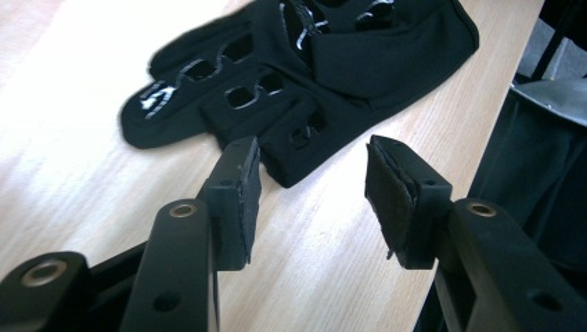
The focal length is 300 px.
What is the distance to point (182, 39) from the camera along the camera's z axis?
15.2cm

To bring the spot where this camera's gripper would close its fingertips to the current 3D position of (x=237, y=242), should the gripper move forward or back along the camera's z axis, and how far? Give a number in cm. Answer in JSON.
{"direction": "back", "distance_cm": 2.6}

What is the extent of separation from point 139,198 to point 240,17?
0.108 meters

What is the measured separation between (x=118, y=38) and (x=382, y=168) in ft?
0.485

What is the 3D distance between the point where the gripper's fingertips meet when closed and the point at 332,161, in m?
0.067

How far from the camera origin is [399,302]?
167mm

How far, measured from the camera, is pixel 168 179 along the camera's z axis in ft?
0.482

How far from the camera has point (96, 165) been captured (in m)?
0.140

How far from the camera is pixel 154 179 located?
0.145 meters

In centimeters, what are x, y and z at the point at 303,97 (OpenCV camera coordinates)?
(0.5, -3.6, 15.9)

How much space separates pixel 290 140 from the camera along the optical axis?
14.7 centimetres

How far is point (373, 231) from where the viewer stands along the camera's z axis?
17.1 centimetres

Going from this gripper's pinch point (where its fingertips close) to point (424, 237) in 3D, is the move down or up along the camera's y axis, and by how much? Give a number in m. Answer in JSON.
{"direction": "down", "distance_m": 0.024}

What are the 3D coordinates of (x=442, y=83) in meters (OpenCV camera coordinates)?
(0.102, -0.057, 0.206)

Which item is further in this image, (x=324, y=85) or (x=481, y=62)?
(x=481, y=62)

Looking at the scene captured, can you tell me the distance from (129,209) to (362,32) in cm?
15.8

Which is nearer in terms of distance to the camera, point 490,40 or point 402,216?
point 402,216

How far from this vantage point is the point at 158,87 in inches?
5.60

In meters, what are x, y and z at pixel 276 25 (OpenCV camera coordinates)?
(-0.010, -0.078, 0.165)

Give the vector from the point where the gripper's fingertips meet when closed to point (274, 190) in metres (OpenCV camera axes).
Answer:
(-0.015, 0.017, 0.053)

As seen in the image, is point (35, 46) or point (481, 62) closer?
point (35, 46)

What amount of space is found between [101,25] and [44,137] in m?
0.063

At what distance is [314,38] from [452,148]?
114mm

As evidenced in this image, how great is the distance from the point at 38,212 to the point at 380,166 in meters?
0.145

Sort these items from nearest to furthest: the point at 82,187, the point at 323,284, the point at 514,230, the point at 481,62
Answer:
the point at 514,230 → the point at 82,187 → the point at 323,284 → the point at 481,62

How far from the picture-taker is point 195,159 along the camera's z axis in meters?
0.152

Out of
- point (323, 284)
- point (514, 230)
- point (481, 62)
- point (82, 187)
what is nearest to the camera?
point (514, 230)
